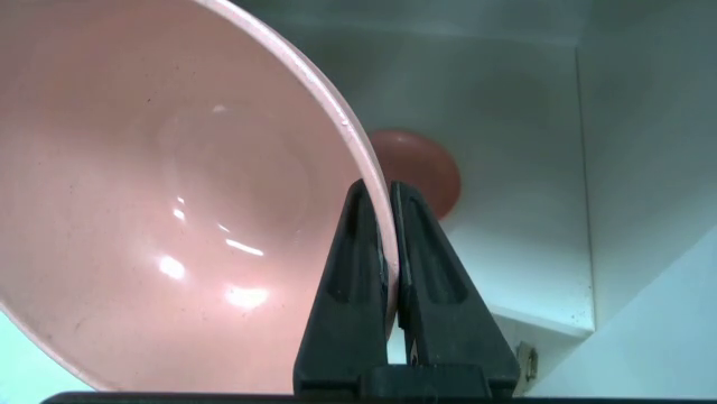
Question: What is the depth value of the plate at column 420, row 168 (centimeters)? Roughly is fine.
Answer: 45 cm

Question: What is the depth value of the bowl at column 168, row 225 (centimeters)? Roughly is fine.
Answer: 16 cm

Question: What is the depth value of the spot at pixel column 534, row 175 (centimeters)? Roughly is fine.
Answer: 43 cm

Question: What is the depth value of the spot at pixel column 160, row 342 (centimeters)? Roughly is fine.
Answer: 15 cm

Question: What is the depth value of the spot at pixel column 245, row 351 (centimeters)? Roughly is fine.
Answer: 15 cm

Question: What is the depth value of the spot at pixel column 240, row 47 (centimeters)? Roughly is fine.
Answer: 12 cm

